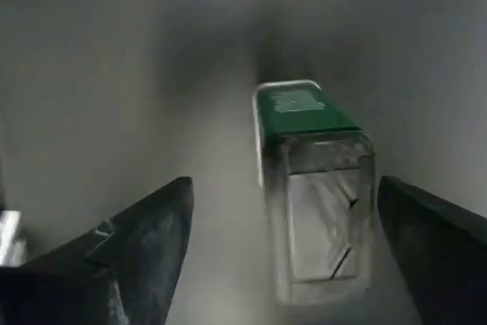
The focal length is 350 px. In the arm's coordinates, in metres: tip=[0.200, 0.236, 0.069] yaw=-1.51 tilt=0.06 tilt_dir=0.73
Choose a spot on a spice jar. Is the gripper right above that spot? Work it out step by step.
Spice jar: pixel (311, 186)
Where the gripper would land: (294, 194)
Gap right in the image ≈ 0.005 m
Gap up in the image ≈ 0.004 m
Image right, in the arm's axes = (cos(yaw), sin(yaw)) = (cos(-1.51), sin(-1.51)) = (0.061, -0.998)
Image up, in the arm's axes = (-sin(yaw), cos(yaw)) = (0.998, 0.061)
Move = gap right × image right + gap up × image up = 0.005 × (0.061, -0.998) + 0.004 × (0.998, 0.061) = (0.004, -0.005) m
Target = tip + move = (0.200, 0.236) + (0.004, -0.005) = (0.204, 0.231) m
Distance to move = √(0.004² + (-0.005)²) = 0.006 m
Lined up (within 0.02 m)? 0.006 < 0.02, so yes
